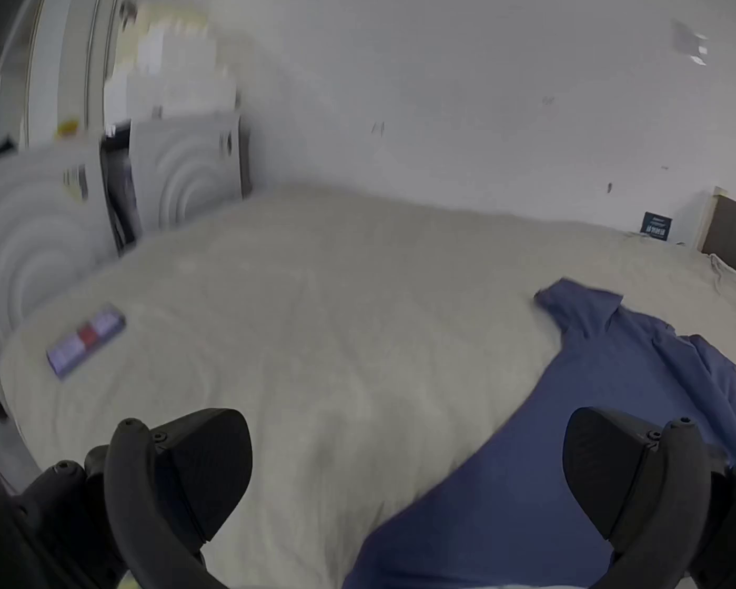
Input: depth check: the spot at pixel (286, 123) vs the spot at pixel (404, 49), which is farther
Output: the spot at pixel (286, 123)
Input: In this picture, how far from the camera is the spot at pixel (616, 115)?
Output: 28 inches
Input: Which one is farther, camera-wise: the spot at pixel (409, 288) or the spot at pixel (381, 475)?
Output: the spot at pixel (409, 288)
